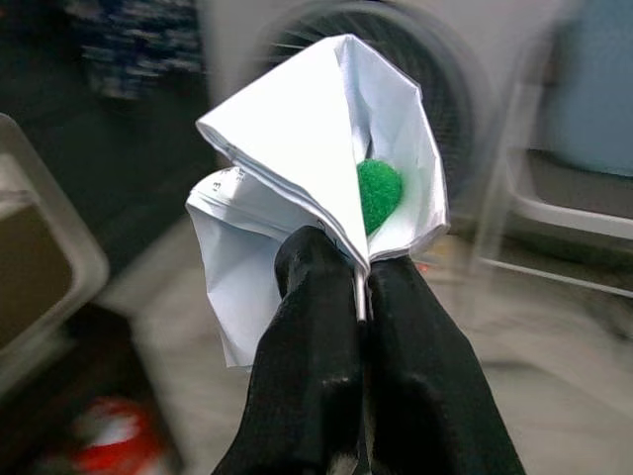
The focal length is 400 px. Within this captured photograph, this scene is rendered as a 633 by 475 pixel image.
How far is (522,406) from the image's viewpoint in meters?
0.869

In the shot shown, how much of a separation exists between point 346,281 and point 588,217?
910 millimetres

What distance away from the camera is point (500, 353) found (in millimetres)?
961

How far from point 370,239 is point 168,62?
1134 millimetres

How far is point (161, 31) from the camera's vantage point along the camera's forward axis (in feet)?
3.290

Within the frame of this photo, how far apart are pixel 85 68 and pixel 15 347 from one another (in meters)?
0.768

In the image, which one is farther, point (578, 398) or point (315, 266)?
point (578, 398)

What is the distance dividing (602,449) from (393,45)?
914 mm

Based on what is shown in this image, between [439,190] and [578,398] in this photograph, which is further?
[578,398]

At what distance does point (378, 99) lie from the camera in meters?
0.108

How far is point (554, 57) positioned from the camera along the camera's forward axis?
0.930 m

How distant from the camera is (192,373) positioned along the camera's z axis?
3.011 ft

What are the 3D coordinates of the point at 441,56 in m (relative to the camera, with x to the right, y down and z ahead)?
(0.111, -0.157, 0.352)

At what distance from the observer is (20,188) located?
1.261 ft

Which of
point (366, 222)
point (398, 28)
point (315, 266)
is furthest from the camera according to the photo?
point (398, 28)

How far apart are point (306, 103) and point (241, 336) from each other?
6.7 cm

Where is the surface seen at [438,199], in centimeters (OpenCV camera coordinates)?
(2.6, -0.8, 8.6)

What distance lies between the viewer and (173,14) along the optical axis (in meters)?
1.020

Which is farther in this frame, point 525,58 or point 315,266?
point 525,58

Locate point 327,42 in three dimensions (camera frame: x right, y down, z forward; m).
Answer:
(0.003, -0.053, 0.110)

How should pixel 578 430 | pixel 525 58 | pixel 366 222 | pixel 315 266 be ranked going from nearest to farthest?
pixel 315 266 < pixel 366 222 < pixel 578 430 < pixel 525 58

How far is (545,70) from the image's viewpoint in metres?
0.940

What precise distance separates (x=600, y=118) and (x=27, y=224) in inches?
42.38
